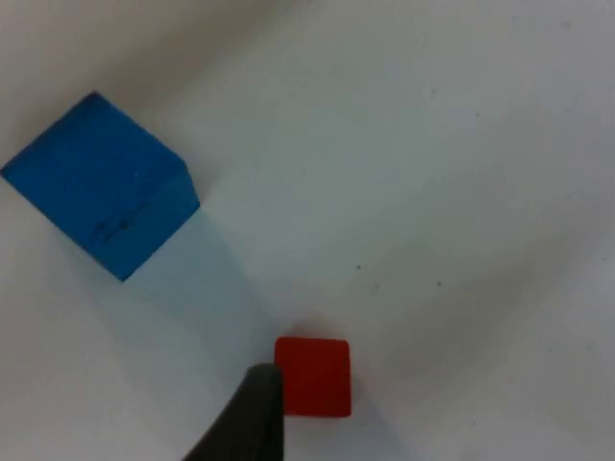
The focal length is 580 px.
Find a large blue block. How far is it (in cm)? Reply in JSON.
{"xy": [101, 181], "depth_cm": 20.5}
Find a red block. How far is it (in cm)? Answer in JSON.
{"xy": [313, 377], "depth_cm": 21.0}
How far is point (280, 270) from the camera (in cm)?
25.4
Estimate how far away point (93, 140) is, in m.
0.21
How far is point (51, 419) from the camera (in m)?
0.23
